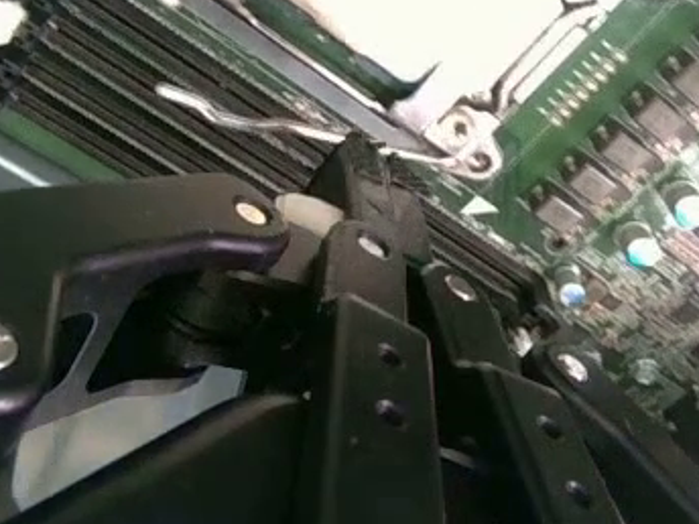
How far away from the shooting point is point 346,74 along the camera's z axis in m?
0.176

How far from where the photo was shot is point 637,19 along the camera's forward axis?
0.172 m

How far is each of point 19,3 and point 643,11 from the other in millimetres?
129

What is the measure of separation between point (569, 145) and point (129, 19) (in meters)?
0.103

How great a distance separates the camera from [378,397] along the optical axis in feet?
0.278

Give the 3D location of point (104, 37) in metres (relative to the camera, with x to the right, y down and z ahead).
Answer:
(-0.053, -0.049, 0.171)

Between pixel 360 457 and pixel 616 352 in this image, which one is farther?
pixel 616 352

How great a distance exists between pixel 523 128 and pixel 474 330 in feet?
0.277

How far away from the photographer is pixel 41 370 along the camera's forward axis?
0.070m

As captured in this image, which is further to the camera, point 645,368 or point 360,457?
point 645,368

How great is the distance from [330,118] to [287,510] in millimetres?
125

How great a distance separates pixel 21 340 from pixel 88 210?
0.082 ft

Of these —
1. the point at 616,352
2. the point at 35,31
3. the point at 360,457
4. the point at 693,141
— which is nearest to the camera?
the point at 360,457

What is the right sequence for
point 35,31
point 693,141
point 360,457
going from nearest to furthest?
point 360,457, point 35,31, point 693,141

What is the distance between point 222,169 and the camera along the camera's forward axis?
0.189 m

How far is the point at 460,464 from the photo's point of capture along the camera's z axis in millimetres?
94

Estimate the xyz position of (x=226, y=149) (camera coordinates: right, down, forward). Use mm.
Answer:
(-29, -27, 188)

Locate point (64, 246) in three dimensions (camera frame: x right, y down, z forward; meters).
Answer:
(-0.030, -0.002, 0.085)

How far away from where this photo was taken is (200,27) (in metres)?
0.172

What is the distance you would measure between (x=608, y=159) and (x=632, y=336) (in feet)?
0.202

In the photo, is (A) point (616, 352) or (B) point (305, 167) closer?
(B) point (305, 167)

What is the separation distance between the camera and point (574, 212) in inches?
7.56

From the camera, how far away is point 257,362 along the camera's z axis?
0.370 feet
